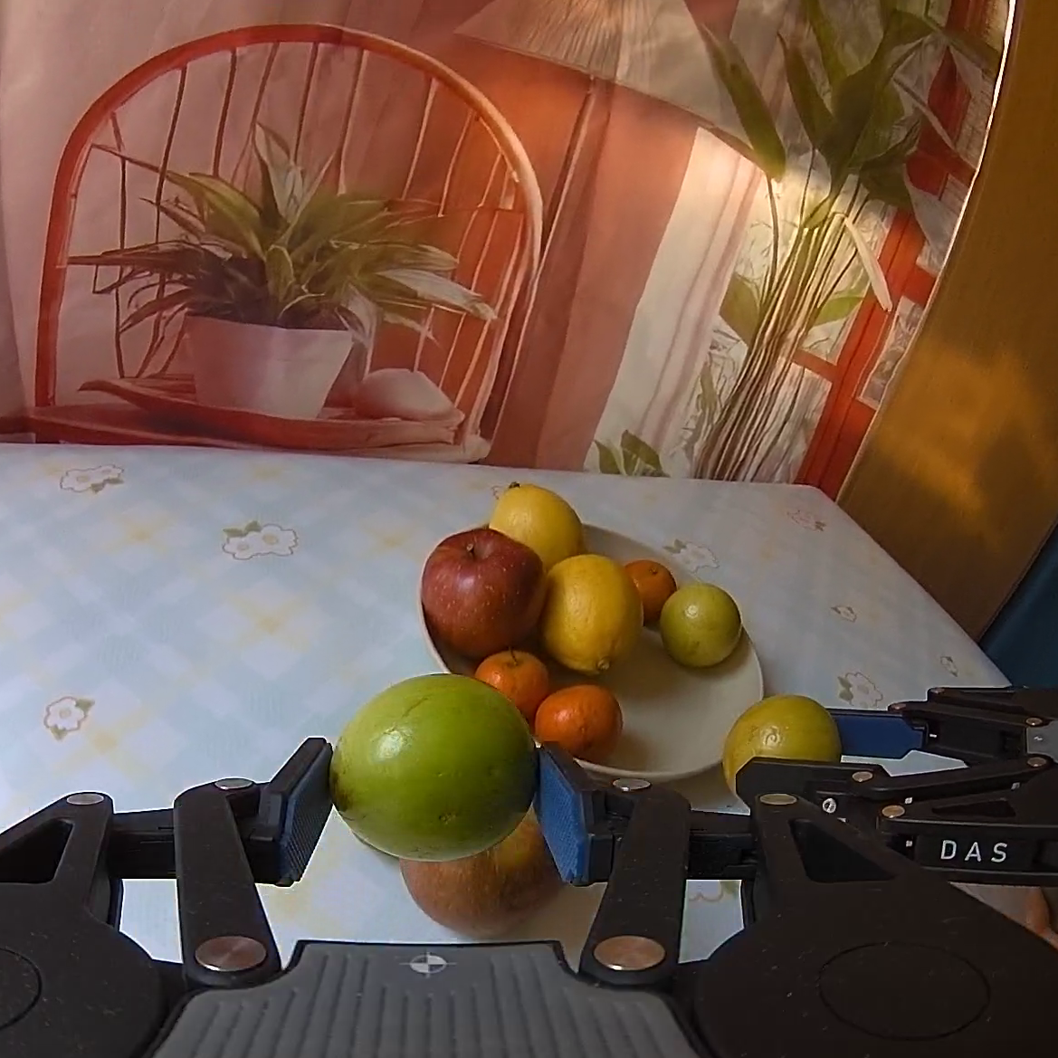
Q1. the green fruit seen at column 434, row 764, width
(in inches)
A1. 1.7

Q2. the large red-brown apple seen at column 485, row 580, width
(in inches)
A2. 2.3

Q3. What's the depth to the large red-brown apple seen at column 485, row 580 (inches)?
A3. 12.2

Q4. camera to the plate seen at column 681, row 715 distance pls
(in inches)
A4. 13.5

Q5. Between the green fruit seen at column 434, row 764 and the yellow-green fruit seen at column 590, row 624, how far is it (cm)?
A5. 20.3

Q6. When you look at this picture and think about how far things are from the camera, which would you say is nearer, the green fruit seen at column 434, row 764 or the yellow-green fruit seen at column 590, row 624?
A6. green fruit

